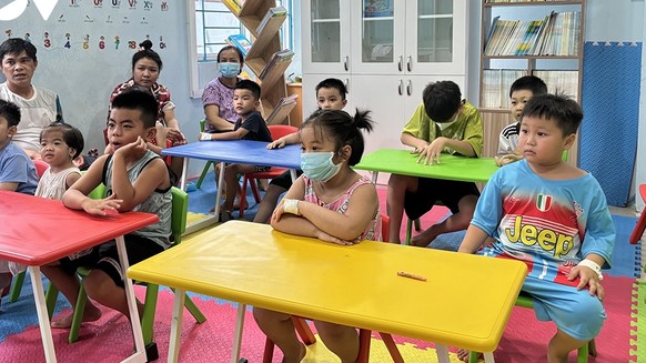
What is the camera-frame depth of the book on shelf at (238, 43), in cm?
662.1
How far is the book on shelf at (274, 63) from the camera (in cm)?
599.6
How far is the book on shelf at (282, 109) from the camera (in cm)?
609.4
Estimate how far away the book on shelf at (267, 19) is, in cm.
597.7
